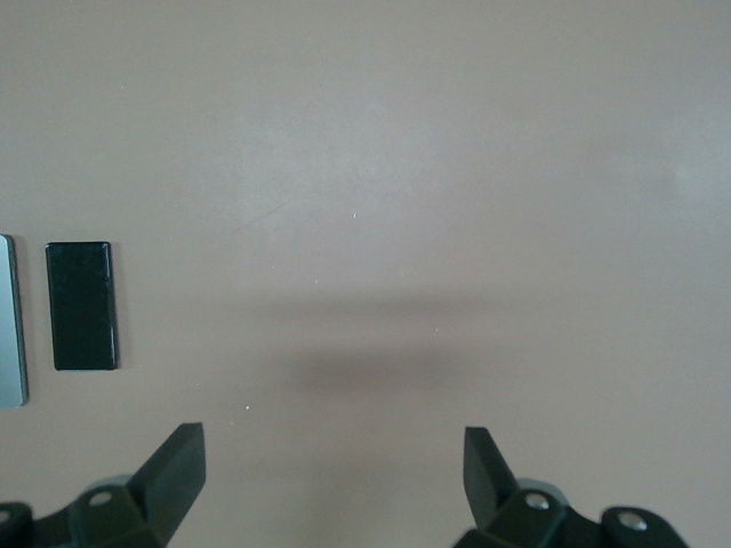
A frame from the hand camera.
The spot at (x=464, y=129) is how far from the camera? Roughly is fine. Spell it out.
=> fifty-three centimetres
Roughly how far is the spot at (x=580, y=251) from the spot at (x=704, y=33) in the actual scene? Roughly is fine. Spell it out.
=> thirty centimetres
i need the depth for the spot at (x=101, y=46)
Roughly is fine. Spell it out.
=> fifty centimetres
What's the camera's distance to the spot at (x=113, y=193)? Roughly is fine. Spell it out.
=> fifty-two centimetres
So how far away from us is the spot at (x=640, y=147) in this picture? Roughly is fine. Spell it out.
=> fifty-five centimetres
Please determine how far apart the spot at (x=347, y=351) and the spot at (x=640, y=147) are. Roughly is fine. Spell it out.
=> forty-four centimetres
